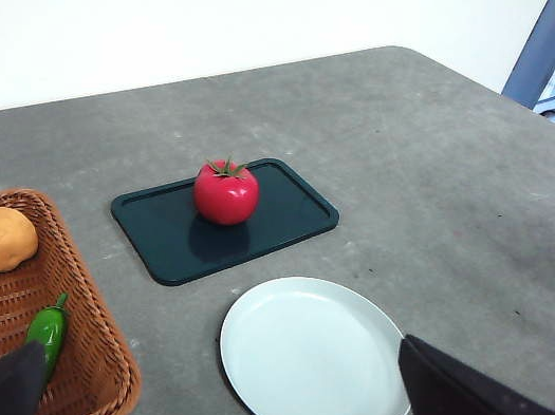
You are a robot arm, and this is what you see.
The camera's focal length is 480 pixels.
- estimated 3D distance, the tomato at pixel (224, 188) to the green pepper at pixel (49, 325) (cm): 24.4
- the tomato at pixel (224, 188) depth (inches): 21.8
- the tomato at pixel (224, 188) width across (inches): 3.1
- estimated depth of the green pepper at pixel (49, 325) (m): 0.418
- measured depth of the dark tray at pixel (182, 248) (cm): 56.2
